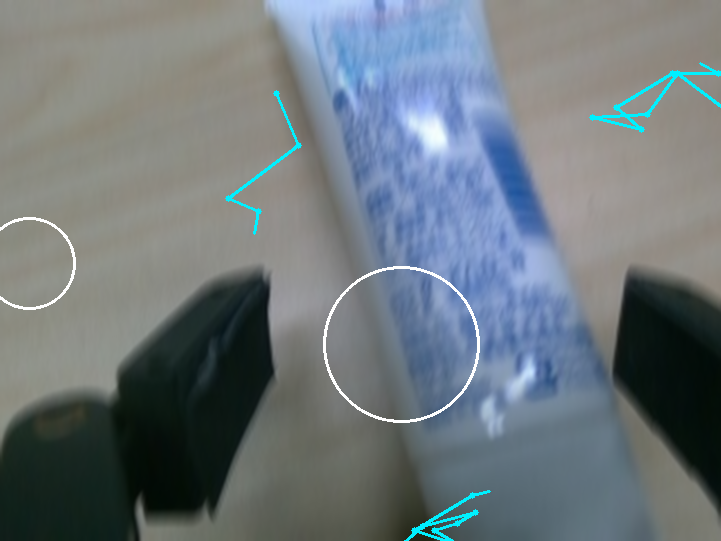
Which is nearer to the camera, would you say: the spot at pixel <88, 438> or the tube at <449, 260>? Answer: spot at pixel <88, 438>
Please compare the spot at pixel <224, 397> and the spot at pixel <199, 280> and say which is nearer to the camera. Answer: spot at pixel <224, 397>
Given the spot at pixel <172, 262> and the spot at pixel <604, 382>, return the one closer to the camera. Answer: spot at pixel <604, 382>
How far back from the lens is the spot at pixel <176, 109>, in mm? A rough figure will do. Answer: 139
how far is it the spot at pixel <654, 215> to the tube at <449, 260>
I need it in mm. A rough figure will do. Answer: 76
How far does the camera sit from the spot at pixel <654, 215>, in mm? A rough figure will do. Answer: 126
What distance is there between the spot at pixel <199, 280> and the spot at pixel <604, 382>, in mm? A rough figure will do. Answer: 94
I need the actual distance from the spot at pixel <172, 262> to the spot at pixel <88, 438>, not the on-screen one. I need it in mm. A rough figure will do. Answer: 72
